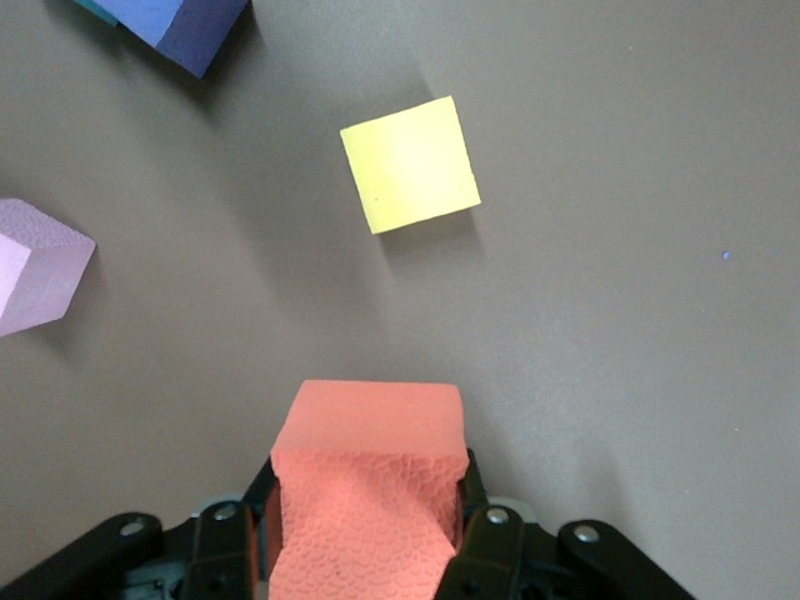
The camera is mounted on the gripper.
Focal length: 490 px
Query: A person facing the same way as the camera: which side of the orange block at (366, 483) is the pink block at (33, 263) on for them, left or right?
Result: left
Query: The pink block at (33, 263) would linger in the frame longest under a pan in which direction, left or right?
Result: left
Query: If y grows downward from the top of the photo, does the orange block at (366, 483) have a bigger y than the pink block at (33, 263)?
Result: yes
